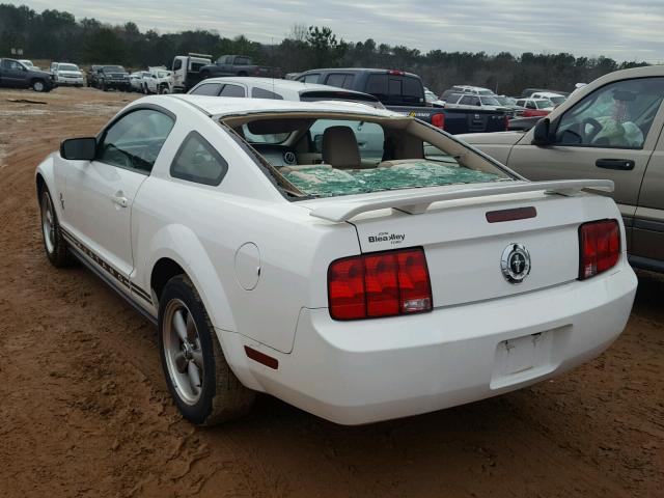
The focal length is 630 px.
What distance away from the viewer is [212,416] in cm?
290

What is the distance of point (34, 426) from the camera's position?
303 cm

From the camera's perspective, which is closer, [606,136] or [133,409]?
[133,409]

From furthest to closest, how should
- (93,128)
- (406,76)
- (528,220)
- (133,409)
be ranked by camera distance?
(93,128)
(406,76)
(133,409)
(528,220)

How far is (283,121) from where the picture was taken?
409cm

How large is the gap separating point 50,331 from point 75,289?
839mm

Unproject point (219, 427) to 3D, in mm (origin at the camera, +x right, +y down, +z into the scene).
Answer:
(-544, 865, 3051)

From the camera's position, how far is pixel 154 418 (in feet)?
10.3

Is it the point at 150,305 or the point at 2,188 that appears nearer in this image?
the point at 150,305

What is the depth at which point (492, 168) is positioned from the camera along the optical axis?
3816 millimetres

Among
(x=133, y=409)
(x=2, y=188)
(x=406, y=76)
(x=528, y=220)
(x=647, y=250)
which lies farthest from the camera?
(x=406, y=76)

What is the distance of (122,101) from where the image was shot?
108 ft

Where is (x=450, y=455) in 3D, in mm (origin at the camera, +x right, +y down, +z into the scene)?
(545, 949, 2893)

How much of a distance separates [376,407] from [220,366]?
0.82 m

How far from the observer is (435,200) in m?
2.37

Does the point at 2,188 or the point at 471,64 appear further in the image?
the point at 471,64

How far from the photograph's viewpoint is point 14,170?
33.8ft

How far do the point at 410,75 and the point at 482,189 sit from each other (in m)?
10.7

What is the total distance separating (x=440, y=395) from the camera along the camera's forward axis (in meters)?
2.39

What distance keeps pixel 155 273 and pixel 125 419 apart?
75 cm

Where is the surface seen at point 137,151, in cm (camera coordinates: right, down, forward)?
(-120, -60, 390)

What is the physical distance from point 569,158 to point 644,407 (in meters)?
2.41

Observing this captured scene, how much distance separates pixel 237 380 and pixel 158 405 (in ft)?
2.25
